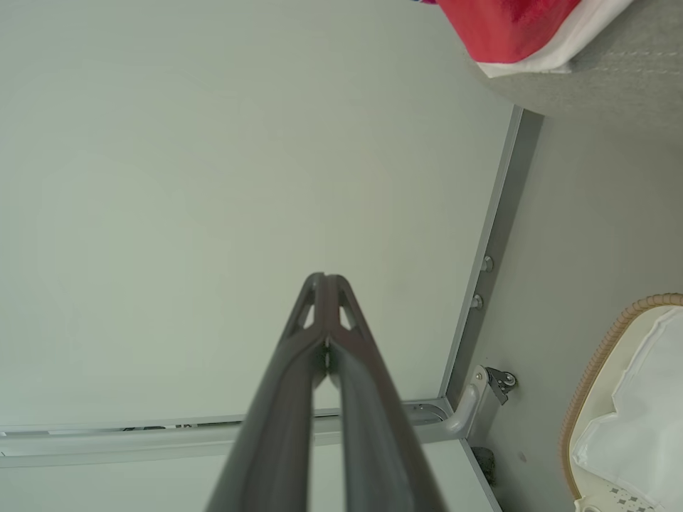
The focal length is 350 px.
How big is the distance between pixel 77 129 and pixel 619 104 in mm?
682

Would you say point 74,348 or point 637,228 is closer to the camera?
point 637,228

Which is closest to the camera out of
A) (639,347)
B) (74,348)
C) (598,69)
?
(598,69)

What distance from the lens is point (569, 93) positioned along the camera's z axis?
235 millimetres

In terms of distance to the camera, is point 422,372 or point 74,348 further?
point 422,372

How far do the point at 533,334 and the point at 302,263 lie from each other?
1.594 feet

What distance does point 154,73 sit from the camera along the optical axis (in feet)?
1.71

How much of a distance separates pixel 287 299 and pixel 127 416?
0.52 m

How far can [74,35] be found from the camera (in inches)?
18.67

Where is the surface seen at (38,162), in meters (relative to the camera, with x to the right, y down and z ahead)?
(-0.508, -0.157, 0.534)

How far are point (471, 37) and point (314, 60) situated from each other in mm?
411

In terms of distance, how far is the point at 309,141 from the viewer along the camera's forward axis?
617 mm

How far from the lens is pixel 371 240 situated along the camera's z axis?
72.6 cm

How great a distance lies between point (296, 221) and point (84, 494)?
0.71m

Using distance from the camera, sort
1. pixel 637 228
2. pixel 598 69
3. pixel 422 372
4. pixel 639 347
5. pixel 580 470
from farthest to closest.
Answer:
pixel 422 372 > pixel 637 228 > pixel 580 470 > pixel 639 347 > pixel 598 69

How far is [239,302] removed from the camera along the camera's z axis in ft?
2.40

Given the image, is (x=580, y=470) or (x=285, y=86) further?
(x=285, y=86)

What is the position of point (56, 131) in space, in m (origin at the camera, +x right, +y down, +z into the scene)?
(-0.463, -0.204, 0.521)

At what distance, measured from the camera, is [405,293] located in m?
0.80

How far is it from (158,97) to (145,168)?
120 mm

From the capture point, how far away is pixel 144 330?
716 mm

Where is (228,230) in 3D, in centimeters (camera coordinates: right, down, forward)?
(-21.8, -4.8, 66.0)

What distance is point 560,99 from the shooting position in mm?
254
